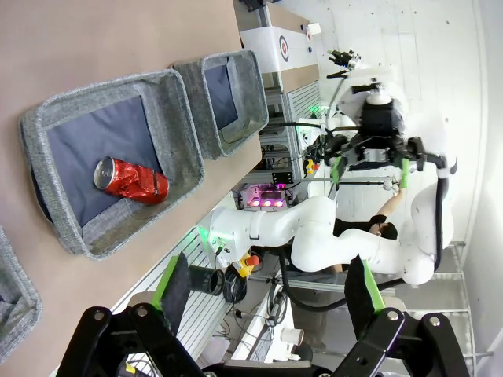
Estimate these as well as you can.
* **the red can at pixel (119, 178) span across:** 0.058 meters.
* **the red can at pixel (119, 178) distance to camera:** 0.446 meters.
